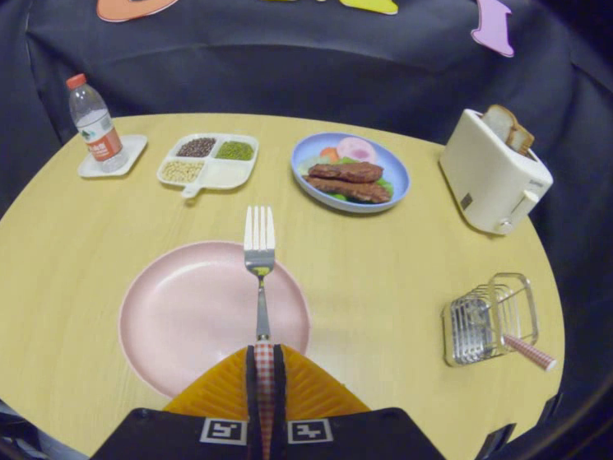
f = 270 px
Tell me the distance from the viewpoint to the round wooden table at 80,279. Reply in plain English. The image puts the round wooden table at 80,279 at a depth of 250 mm.
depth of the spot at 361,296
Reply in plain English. The distance from the camera to the spot at 361,296 is 310 mm.
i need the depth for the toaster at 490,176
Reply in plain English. The estimated depth of the toaster at 490,176 from the camera is 335 mm.
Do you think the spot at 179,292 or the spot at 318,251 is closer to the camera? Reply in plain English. Of the two, the spot at 179,292 and the spot at 318,251, the one nearest the camera is the spot at 179,292.
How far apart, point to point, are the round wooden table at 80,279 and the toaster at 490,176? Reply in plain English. Going straight from the round wooden table at 80,279 to the toaster at 490,176 covers 623 mm.
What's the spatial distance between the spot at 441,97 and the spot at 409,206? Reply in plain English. The straight-line distance between the spot at 441,97 and the spot at 409,206 is 460 mm.
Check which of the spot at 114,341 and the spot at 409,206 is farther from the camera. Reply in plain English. Between the spot at 114,341 and the spot at 409,206, the more distant from the lens is the spot at 409,206.
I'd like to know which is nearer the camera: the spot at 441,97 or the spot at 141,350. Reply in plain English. Between the spot at 441,97 and the spot at 141,350, the one that comes first in depth is the spot at 141,350.
